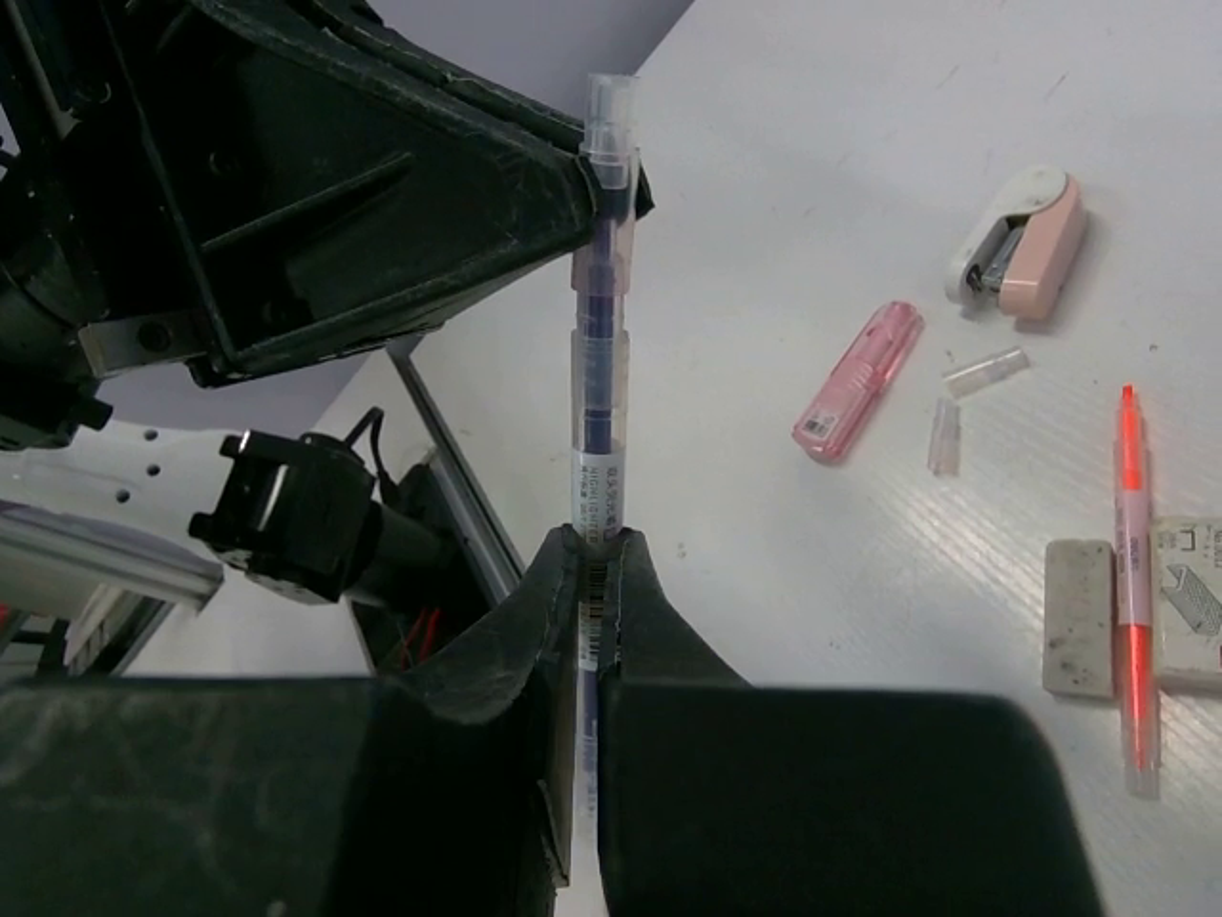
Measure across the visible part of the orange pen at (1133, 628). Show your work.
Physical span ≈ 14.3 cm
Opposite edges: (1125, 386), (1140, 795)
Span in pixels = sqrt((1140 - 1125)^2 + (795 - 386)^2) = 409 px
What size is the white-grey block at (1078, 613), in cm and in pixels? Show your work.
Physical span ≈ 5.3 cm
Opposite edges: (1078, 541), (1078, 696)
Span in pixels = 696 - 541 = 155 px
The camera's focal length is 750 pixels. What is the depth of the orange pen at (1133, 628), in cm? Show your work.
Distance from the camera = focal length * physical span / span in pixels = 750 * 14.3 / 409 = 26.2 cm
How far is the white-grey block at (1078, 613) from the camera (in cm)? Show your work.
Distance from the camera = focal length * physical span / span in pixels = 750 * 5.3 / 155 = 25.6 cm
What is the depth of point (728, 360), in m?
0.42
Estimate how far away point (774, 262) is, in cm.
43.6
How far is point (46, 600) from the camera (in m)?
0.94
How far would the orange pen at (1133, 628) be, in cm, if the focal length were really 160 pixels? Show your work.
Distance from the camera = focal length * physical span / span in pixels = 160 * 14.3 / 409 = 5.6 cm
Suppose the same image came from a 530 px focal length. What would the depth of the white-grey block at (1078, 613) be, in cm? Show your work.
Distance from the camera = focal length * physical span / span in pixels = 530 * 5.3 / 155 = 18.1 cm
